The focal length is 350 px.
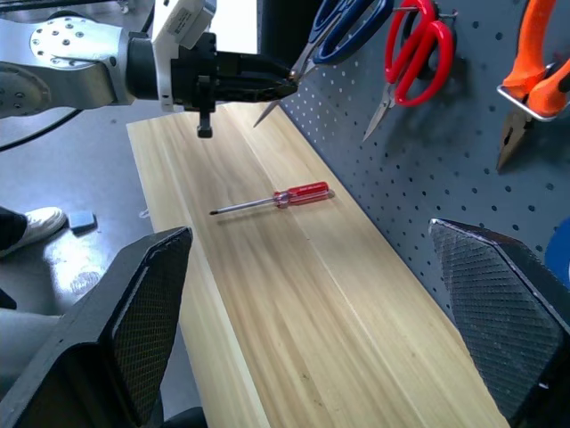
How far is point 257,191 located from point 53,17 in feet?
1.07

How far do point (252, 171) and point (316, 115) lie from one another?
5.64 inches

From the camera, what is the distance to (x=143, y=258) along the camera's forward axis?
0.07 metres

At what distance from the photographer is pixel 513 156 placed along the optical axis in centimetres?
28.0

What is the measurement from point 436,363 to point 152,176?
0.47 m

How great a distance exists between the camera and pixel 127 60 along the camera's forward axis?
28.8 cm

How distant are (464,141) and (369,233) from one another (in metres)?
0.21

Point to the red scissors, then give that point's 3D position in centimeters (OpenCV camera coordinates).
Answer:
[412, 50], at (11.2, -14.1, 30.2)

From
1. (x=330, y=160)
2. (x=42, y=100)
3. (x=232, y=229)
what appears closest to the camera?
(x=42, y=100)

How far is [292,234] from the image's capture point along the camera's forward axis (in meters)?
0.48

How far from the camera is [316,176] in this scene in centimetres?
57.0

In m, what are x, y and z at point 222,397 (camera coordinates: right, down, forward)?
(-0.063, 0.185, 0.343)

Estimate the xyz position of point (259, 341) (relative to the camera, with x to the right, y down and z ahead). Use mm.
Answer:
(-28, 142, 381)

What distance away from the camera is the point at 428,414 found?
0.34m

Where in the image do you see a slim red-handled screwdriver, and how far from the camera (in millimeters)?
[272,199], 522 millimeters

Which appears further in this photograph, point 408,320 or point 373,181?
point 373,181

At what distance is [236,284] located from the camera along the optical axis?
0.43m

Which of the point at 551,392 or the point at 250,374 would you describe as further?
the point at 250,374

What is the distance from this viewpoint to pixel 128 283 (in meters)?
0.07
